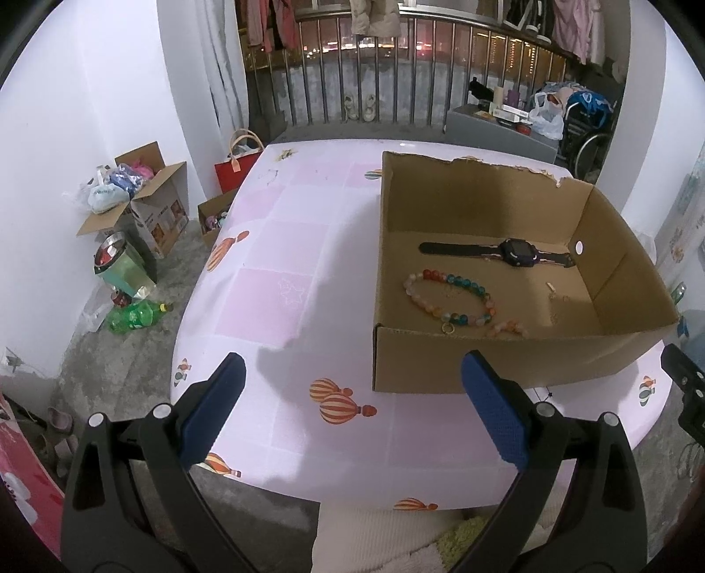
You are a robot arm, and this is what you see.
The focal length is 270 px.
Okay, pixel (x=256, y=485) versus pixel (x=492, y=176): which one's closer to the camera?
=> Pixel (x=256, y=485)
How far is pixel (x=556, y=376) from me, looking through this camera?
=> 17.4 centimetres
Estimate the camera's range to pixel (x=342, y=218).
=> 37.1 centimetres
